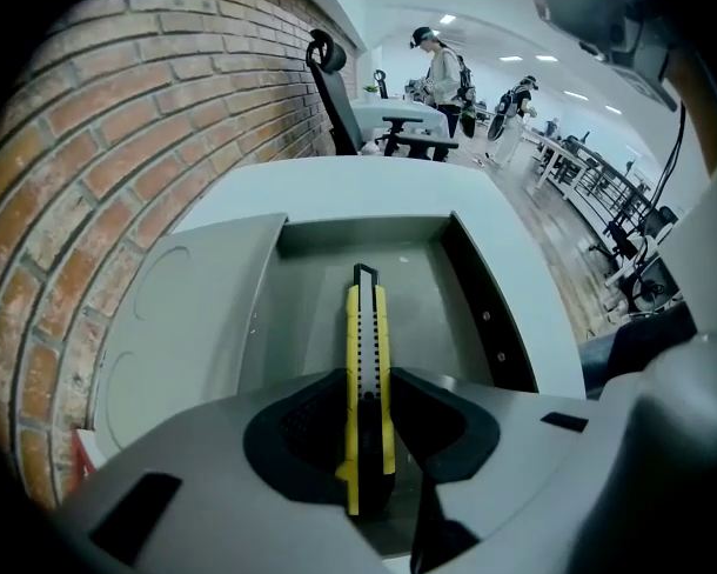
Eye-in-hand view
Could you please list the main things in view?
In view are a utility knife, an open box, a gripper, a brick wall, a chair, tables and two people.
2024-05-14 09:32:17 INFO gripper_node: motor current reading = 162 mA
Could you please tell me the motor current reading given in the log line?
It is 162 mA.
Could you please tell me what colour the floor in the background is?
The floor is a light brownish grey.
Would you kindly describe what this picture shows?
A gripper is positioned around a utility knife over an open box on a white surface, with a brick wall on the left and people standing in a bright room behind.
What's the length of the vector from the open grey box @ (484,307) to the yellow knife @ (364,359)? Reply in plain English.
Around 99 mm, point to point.
